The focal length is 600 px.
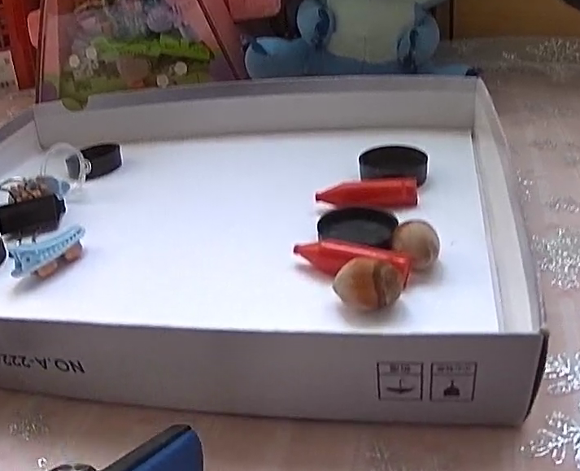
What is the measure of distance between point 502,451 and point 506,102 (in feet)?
0.968

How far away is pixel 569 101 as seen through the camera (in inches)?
15.01

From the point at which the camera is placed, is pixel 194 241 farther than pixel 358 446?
Yes

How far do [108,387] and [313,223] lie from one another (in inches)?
4.86

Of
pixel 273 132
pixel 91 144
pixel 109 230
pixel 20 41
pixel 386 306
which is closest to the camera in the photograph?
pixel 386 306

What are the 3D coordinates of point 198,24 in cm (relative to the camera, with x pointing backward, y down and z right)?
(-41.6, -15.1, -7.0)

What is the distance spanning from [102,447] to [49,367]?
3.2cm

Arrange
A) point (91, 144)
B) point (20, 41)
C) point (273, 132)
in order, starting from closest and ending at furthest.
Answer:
point (273, 132), point (91, 144), point (20, 41)

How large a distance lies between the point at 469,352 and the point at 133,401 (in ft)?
0.340

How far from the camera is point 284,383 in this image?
164 millimetres

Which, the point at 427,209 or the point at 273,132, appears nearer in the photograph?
the point at 427,209

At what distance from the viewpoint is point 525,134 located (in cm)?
34.0

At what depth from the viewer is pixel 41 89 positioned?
467mm

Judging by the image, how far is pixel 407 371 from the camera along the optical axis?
0.505 feet

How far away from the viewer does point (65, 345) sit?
0.573ft

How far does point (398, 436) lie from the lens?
164 mm

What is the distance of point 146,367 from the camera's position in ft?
0.564

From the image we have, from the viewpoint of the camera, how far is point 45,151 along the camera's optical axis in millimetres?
401

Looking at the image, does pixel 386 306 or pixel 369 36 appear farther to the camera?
pixel 369 36

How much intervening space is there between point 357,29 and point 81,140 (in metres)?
0.200

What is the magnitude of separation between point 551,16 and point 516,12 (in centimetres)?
3.0

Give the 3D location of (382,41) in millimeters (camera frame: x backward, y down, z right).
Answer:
(-386, -129, 58)

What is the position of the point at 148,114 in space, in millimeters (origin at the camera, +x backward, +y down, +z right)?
(-384, -79, -94)
